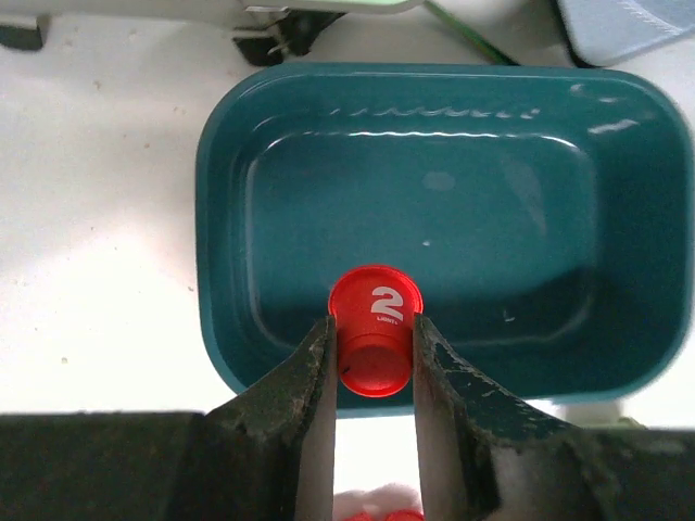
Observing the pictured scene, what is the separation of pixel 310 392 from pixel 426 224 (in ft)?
0.601

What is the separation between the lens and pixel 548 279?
0.264 m

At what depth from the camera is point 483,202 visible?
0.257 metres

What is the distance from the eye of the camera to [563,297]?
0.265m

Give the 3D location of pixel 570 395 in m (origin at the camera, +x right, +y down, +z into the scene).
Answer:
(0.113, 0.067, 0.213)

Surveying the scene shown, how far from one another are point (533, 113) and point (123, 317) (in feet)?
0.856

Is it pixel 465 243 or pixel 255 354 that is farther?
pixel 465 243

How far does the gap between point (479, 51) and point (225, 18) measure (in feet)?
0.484

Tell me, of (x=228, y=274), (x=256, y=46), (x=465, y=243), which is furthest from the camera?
(x=465, y=243)

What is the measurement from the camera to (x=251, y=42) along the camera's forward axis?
0.762 feet

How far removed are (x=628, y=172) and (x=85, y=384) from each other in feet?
1.110

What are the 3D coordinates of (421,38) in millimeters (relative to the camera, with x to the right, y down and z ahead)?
(44, -133, 251)

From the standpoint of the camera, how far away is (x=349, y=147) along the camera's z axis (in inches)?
9.65

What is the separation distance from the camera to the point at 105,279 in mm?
242

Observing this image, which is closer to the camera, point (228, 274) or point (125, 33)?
point (228, 274)

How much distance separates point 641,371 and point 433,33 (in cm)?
22.1

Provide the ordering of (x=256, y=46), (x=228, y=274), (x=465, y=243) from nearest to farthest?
1. (x=228, y=274)
2. (x=256, y=46)
3. (x=465, y=243)

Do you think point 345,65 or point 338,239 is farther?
point 338,239

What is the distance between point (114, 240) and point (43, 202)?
43mm

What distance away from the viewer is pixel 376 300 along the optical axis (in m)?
0.139

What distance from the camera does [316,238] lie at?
0.816ft

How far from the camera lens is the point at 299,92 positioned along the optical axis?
19.5 centimetres

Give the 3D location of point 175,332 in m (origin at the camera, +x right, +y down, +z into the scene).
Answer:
(-0.101, 0.041, 0.247)
